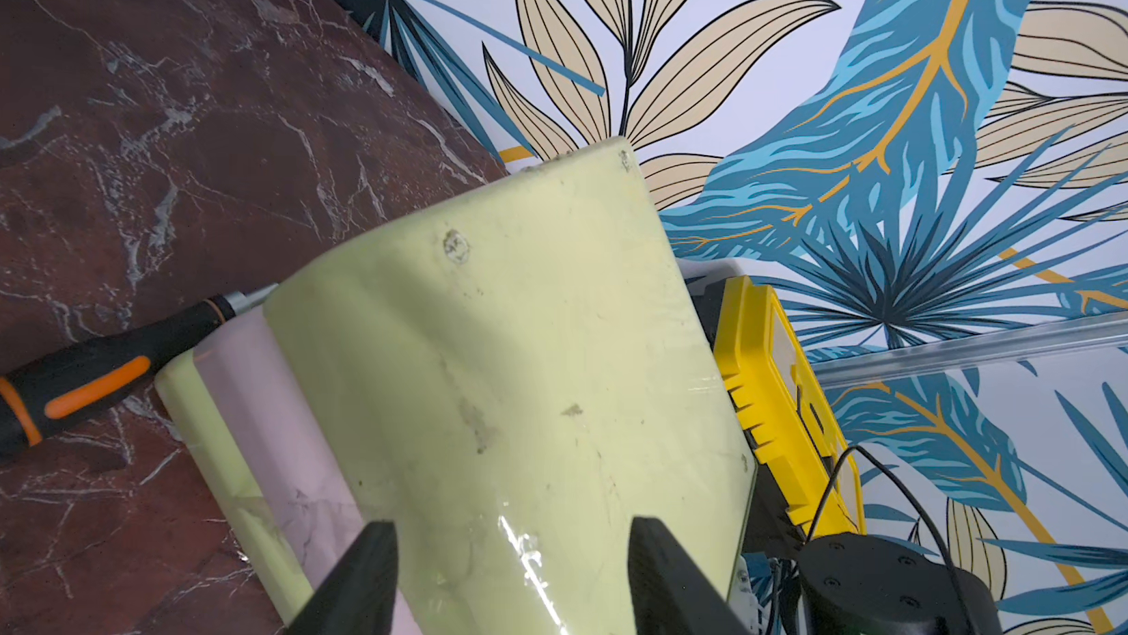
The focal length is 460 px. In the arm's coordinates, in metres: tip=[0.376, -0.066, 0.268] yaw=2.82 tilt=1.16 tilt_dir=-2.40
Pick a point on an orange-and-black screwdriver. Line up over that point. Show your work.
Orange-and-black screwdriver: at (5, 414)
Spot straight below the gripper: (164, 528)
Gap right in the image ~ -0.077 m
Gap up in the image ~ 0.042 m
Image right, in the arm's axes = (cos(yaw), sin(yaw)) = (cos(2.82), sin(2.82)) = (-0.949, 0.316)
Image up, in the arm's axes = (-sin(yaw), cos(yaw)) = (-0.316, -0.949)
Move = gap right * image right + gap up * image up = -0.077 * (-0.949, 0.316) + 0.042 * (-0.316, -0.949) = (0.060, -0.064) m
Goal = tip + move = (0.376, -0.066) + (0.060, -0.064) = (0.436, -0.130) m
Distance to move = sqrt(0.060**2 + (-0.064)**2) = 0.088 m
Already lined up (within 0.02 m)? 0.088 >= 0.02, so no
